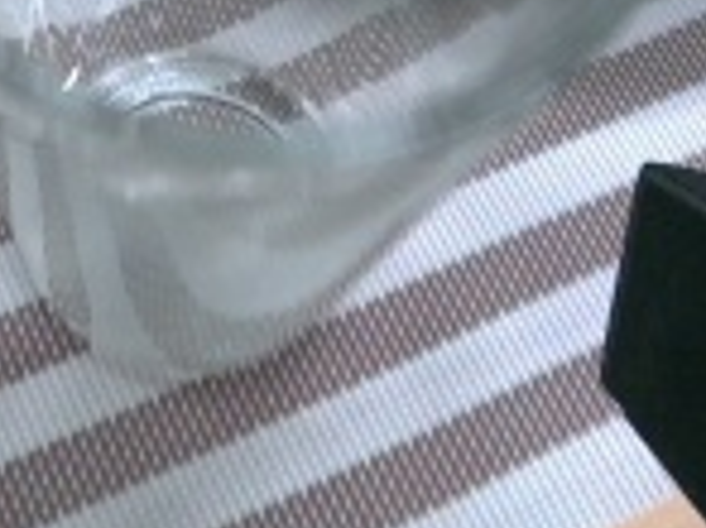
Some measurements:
estimated depth of the striped placemat @ (477, 410) ... 18 cm
